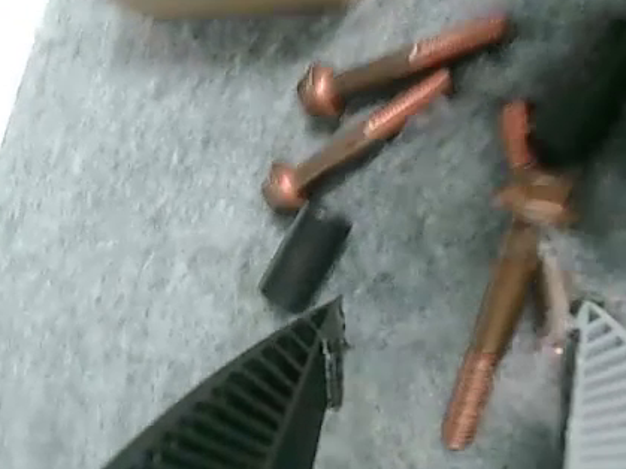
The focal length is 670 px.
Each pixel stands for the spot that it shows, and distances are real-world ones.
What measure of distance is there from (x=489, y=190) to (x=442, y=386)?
5.4 cm

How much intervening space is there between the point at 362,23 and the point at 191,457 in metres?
0.17

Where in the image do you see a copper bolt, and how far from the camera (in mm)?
(496, 317), 158 mm

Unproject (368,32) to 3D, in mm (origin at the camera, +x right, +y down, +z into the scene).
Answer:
(19, -68, 224)

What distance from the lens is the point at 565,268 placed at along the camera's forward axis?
16.0 cm

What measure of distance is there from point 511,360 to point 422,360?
0.03 m

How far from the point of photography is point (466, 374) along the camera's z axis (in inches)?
6.48

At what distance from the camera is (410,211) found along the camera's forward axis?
0.20 metres

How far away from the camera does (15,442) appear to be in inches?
13.83

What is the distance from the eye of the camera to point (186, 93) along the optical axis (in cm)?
30.0

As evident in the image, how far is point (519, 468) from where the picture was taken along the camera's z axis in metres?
0.16

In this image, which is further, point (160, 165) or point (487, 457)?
point (160, 165)

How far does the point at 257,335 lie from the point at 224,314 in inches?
0.82

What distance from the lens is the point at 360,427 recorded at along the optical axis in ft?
0.64

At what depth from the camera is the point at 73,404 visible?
31.8 centimetres

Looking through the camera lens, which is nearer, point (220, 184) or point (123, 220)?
point (220, 184)

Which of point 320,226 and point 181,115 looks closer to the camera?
point 320,226

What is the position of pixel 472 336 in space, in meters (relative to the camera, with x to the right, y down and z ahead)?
(0.040, 0.026, 0.166)
